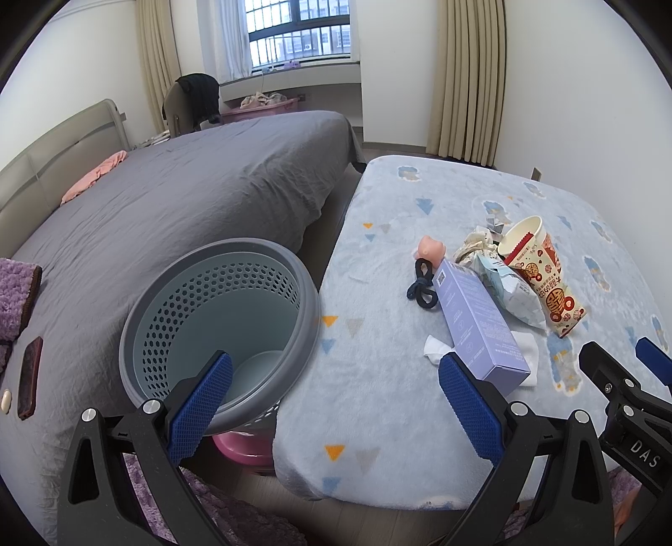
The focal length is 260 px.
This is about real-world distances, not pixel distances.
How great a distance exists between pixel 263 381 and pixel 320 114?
109.2 cm

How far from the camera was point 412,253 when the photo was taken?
12.97 inches

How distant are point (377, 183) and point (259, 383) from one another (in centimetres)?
42.3

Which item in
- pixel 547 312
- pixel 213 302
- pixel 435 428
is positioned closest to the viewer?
pixel 435 428

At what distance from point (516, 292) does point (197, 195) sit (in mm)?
565

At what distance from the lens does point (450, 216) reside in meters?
0.39

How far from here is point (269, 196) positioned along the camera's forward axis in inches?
22.66

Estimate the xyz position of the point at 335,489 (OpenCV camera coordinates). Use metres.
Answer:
(-0.001, 0.160, 0.151)

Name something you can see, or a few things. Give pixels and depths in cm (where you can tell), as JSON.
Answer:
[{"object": "pink toy", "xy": [431, 248], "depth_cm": 28.5}, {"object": "grey perforated bin", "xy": [219, 319], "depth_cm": 41.0}, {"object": "dark blue cord", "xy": [422, 286]}, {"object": "purple box", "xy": [475, 319], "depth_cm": 17.6}, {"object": "grey bed", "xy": [189, 189], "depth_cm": 49.3}, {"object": "pink basin", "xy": [244, 450], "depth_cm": 36.9}]

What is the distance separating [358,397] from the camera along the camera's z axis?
0.676 feet

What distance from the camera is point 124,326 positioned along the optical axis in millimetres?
251

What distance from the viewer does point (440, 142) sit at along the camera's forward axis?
63.01 inches

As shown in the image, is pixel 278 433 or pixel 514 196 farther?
pixel 514 196

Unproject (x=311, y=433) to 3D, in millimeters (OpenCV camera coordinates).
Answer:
(-20, 125, 185)

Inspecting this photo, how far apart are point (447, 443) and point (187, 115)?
7.373ft

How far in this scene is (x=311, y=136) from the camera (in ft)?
2.52

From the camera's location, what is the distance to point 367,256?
1.081 feet

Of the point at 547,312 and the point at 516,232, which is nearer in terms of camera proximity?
the point at 547,312
